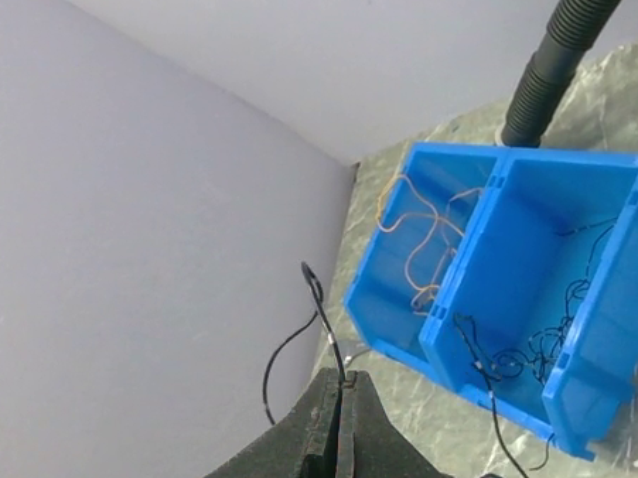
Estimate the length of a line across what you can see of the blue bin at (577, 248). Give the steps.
Real size ≈ 24.4 cm
Edge pixels: (502, 415), (621, 155)
Size in the image = √((621 - 502)² + (415 - 155)²) = 286 px
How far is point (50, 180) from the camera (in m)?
0.765
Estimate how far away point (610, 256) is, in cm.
46.3
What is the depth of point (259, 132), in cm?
96.7
